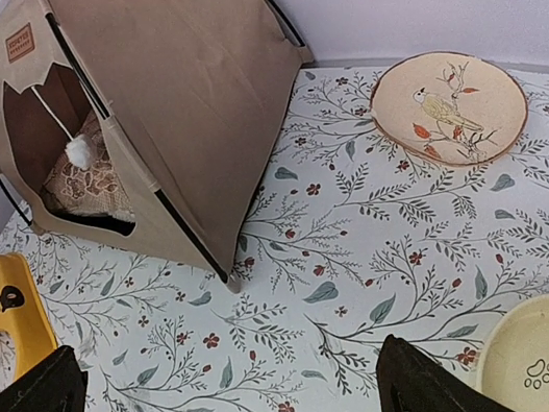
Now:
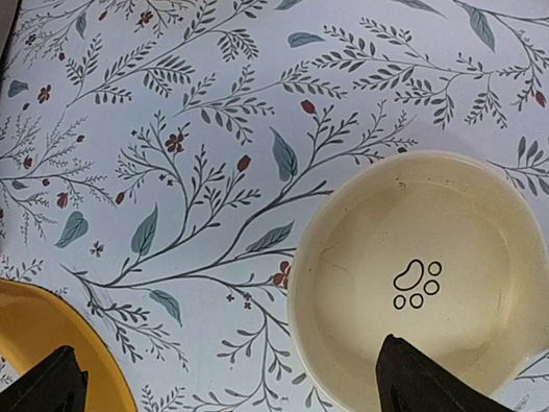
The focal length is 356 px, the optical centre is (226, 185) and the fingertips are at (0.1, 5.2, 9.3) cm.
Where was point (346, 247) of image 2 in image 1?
[505, 344]
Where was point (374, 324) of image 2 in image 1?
[511, 393]
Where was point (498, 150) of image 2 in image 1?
out of view
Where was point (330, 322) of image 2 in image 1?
[488, 386]
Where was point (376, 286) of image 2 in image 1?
[517, 370]
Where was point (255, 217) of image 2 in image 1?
[457, 317]
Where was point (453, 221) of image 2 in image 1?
out of view
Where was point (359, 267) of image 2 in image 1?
[510, 357]
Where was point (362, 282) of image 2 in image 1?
[510, 366]
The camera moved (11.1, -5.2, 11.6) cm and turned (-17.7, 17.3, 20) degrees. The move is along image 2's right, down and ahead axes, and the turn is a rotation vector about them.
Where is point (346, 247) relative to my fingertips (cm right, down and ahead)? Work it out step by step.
In image 1: (505, 344)
Lens distortion: too large to triangulate
Depth ~ 16.9 cm
Right of the camera ~ 6.0 cm
Down from the camera ~ 3.1 cm
Offset = (right, down, depth) - fingertips = (6.0, 3.1, 16.9) - (0.1, 5.2, 9.3) = (5.9, -2.1, 7.6) cm
Between the fingers? no
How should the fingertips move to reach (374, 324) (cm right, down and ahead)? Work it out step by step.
In image 1: (511, 393)
Lens distortion: too large to triangulate
Depth ~ 15.7 cm
Right of the camera ~ 7.3 cm
Down from the camera ~ 6.9 cm
Offset = (right, down, depth) - fingertips = (7.3, 6.9, 15.7) - (0.1, 5.2, 9.3) = (7.2, 1.7, 6.4) cm
Between the fingers? no
